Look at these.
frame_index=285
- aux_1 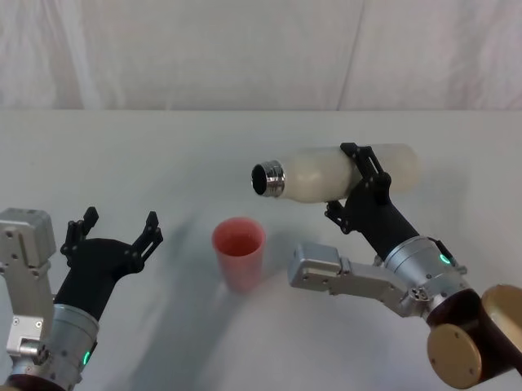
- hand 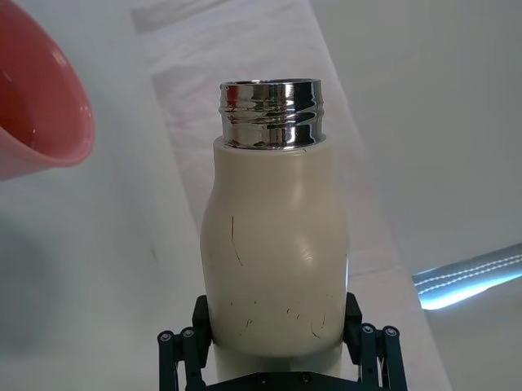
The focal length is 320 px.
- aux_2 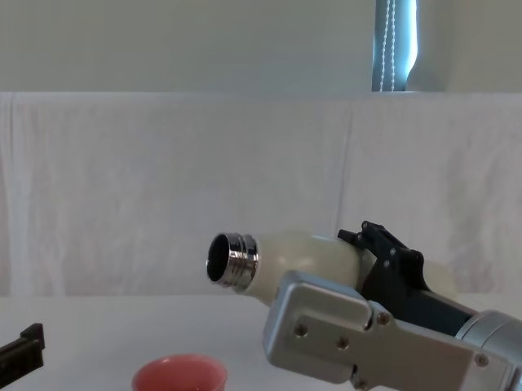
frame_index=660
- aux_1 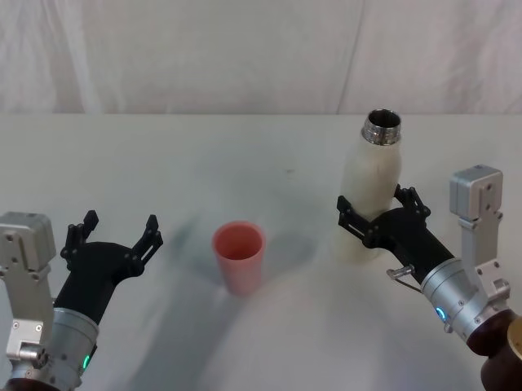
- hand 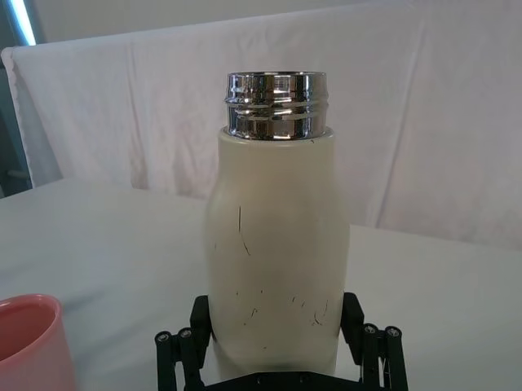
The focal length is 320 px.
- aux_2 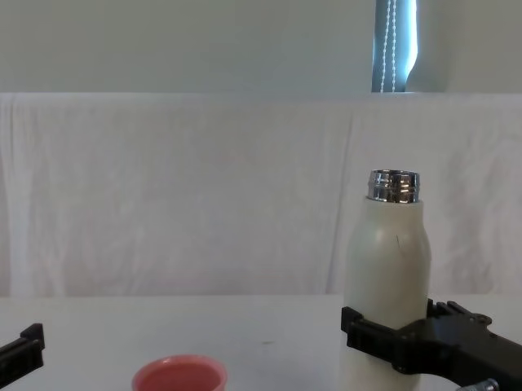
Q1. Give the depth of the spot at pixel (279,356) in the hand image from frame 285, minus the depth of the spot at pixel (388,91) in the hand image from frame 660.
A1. -31.9 cm

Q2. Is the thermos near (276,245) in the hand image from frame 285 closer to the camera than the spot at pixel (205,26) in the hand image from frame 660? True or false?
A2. true

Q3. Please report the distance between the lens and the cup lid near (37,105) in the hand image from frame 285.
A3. 14.5 cm

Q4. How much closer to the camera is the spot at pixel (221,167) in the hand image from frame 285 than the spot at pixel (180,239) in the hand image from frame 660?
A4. 35.5 cm

